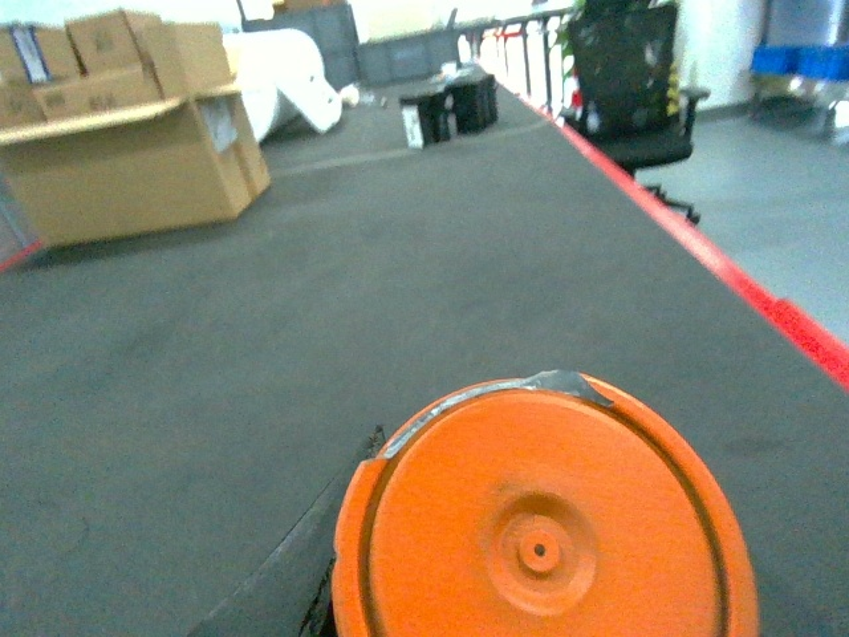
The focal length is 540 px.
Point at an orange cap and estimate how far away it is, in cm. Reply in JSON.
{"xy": [537, 504], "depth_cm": 6.9}
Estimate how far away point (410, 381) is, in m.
0.553
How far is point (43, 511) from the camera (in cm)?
47.3
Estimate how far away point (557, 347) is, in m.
0.564
